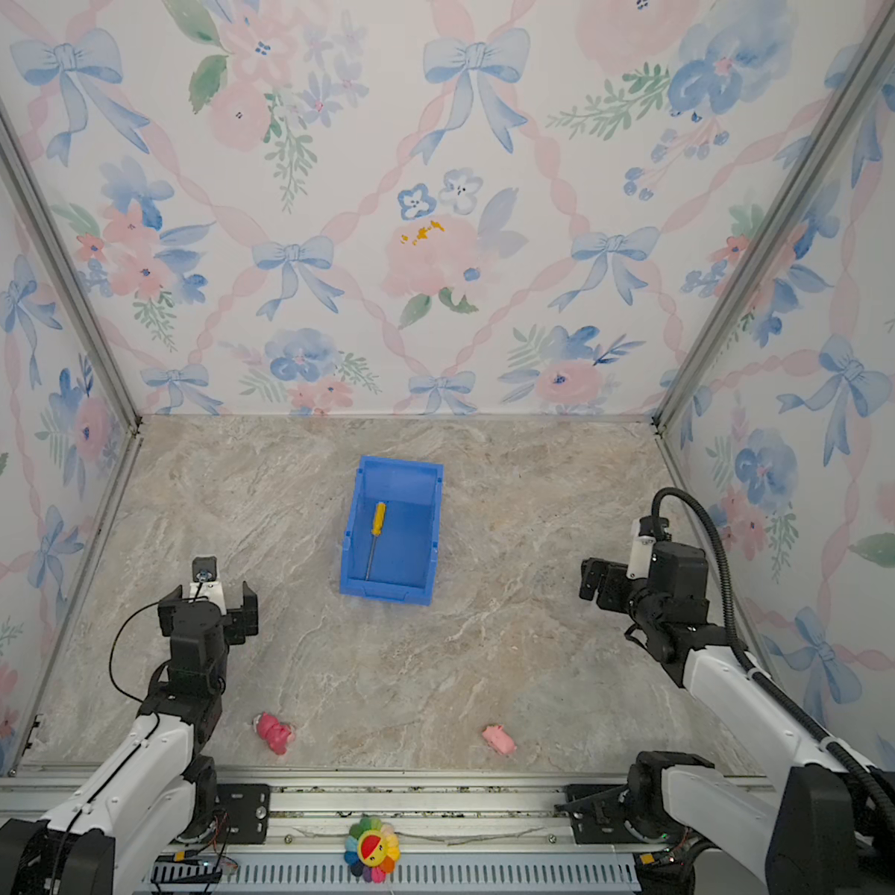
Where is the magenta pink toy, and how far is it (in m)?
(278, 736), 0.791 m
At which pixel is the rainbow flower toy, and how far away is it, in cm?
(369, 836), 73.0 cm
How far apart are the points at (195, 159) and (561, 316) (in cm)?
69.0
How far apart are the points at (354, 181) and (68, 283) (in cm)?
52.4
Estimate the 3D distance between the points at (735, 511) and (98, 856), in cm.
111.1
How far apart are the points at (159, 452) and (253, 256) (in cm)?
45.2
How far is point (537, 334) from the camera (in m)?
1.098
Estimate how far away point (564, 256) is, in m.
0.973
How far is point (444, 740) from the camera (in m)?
0.820
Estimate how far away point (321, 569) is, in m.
0.997
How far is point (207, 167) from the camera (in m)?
0.865
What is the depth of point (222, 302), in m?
1.044
